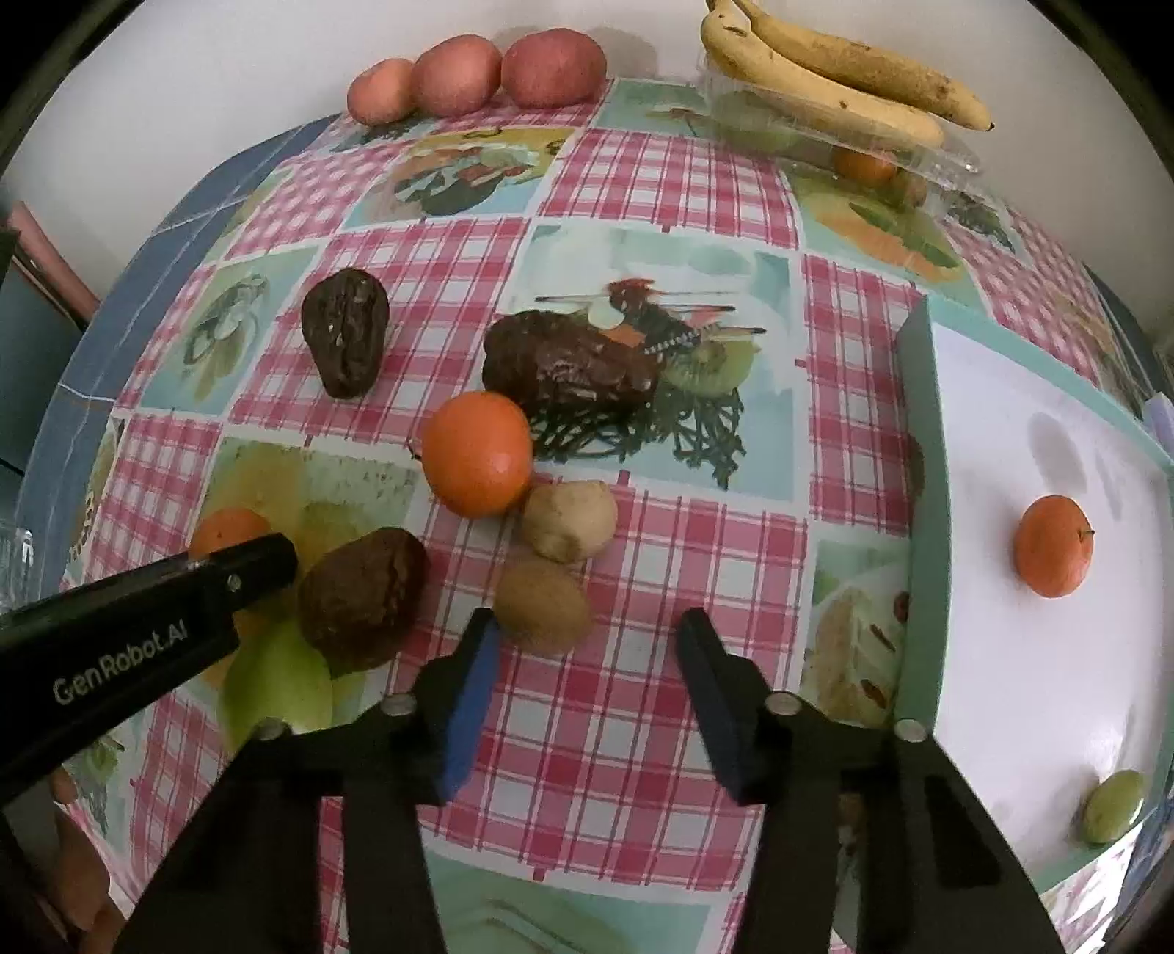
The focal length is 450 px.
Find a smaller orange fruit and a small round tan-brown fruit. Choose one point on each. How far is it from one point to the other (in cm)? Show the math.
Smaller orange fruit: at (475, 445), depth ≈ 11.2 cm
Small round tan-brown fruit: at (540, 604), depth ≈ 10.7 cm
Offset in the image plane ≈ 4.3 cm
Depth offset = 11.2 - 10.7 = 0.5 cm
Distance = √(offset in the image plane² + depth offset²) = √(4.3² + 0.5²) = 4.3 cm
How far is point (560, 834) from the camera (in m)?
0.10
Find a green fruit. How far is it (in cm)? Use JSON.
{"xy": [279, 677], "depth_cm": 9.9}
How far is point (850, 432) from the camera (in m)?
0.14
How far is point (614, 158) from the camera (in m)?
0.19
